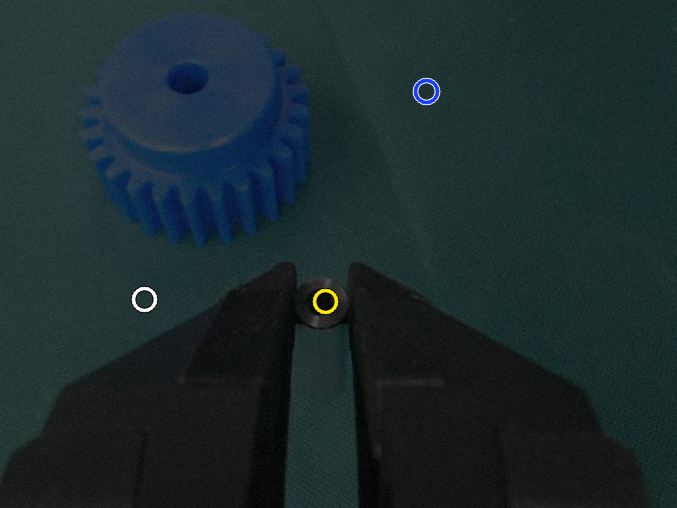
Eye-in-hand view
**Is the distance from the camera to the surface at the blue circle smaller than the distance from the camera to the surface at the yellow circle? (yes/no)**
No.

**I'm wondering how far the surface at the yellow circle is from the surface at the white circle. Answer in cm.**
roughly 12.6 cm

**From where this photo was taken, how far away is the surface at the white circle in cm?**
It's 27.0 cm away.

